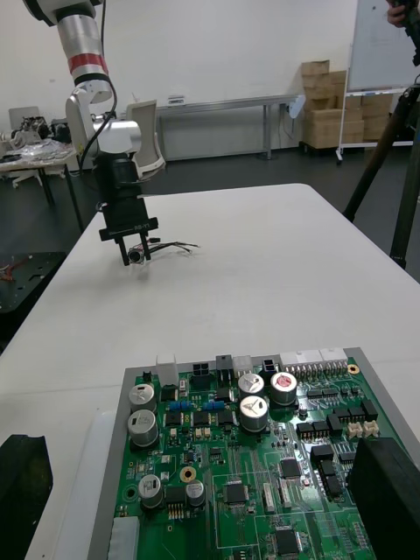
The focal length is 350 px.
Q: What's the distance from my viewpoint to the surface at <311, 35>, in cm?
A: 391.8 cm, roughly.
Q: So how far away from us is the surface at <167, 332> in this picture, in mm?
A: 540 mm or so.
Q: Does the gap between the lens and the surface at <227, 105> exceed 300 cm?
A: yes
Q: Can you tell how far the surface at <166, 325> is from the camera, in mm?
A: Estimated at 559 mm.
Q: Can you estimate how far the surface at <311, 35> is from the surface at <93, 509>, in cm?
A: ~492.5 cm
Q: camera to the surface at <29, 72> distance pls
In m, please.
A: The depth is 4.132 m.
